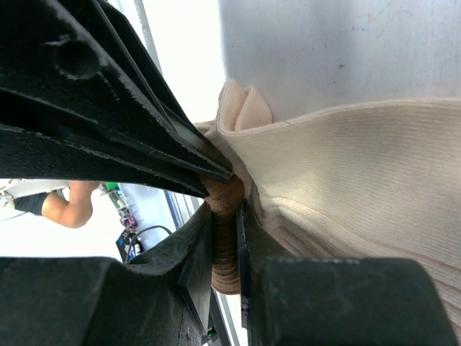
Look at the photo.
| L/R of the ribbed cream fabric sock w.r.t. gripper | Right. |
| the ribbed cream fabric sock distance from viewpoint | 9.4 cm. |
